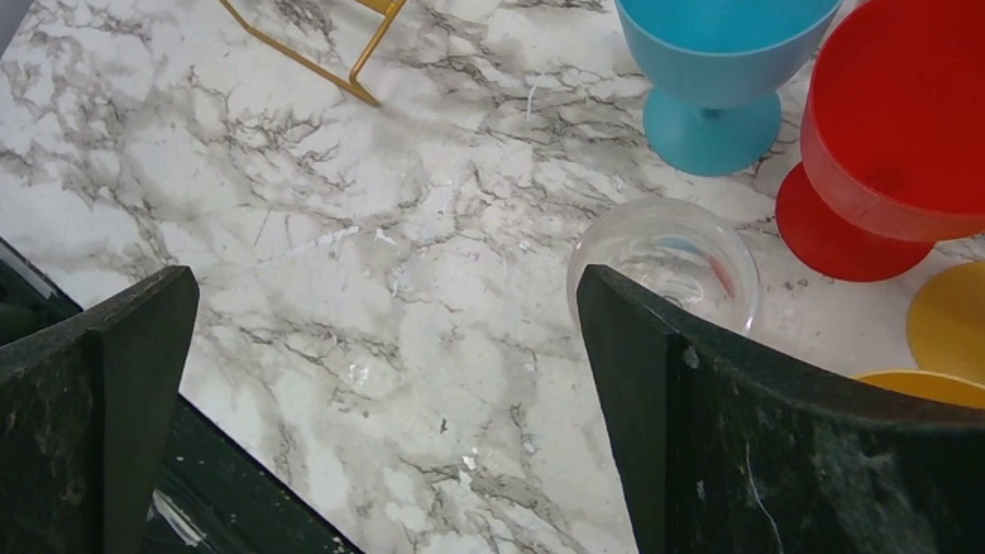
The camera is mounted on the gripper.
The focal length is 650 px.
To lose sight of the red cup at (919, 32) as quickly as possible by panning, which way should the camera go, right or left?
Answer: Left.
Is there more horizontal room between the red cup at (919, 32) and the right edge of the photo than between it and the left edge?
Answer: No.
